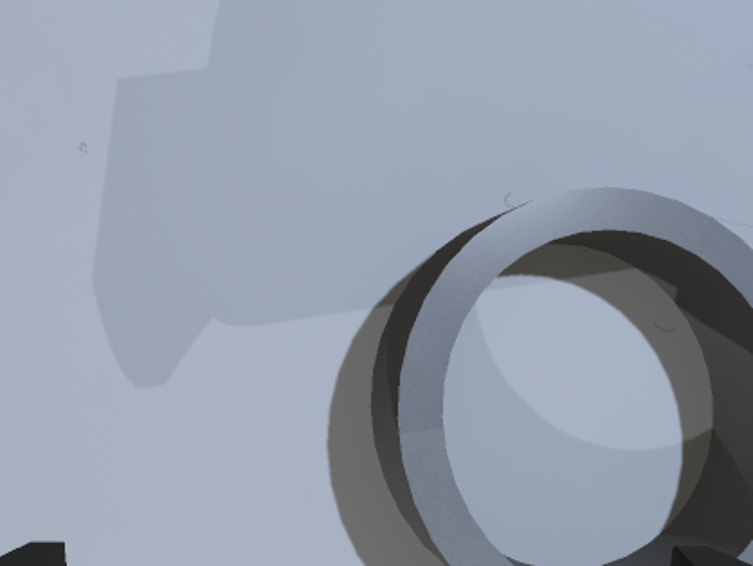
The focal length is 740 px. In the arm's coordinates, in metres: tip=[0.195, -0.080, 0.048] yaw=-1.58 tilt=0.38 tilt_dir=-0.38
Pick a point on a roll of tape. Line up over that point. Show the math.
Roll of tape: pixel (748, 438)
Where the gripper would land: (330, 512)
Gap right in the picture: about 0.094 m
Gap up in the picture: about 0.016 m
Picture right, in the arm's axes = (cos(yaw), sin(yaw)) = (cos(-1.58), sin(-1.58)) = (-0.009, -1.000)
Picture up, in the arm's axes = (-sin(yaw), cos(yaw)) = (1.000, -0.009)
Move = gap right * picture right + gap up * picture up = 0.094 * (-0.009, -1.000) + 0.016 * (1.000, -0.009) = (0.015, -0.094) m
Target = tip + move = (0.195, -0.080) + (0.015, -0.094) = (0.210, -0.174) m
Distance to move = sqrt(0.015^2 + (-0.094)^2) = 0.095 m
Lined up before moving (within 0.02 m)? 0.095 >= 0.02, so no
